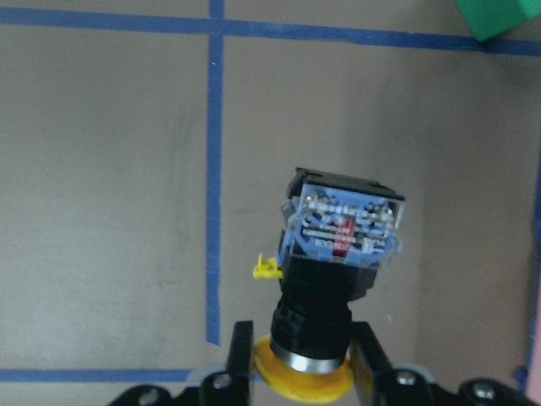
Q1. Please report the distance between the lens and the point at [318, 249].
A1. 12.4 cm.

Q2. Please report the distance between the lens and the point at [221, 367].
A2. 12.4 cm.

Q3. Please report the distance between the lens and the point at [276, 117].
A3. 26.3 cm.

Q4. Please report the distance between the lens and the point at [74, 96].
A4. 25.2 cm.

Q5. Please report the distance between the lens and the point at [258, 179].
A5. 26.8 cm.

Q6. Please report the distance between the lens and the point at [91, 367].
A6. 27.7 cm.

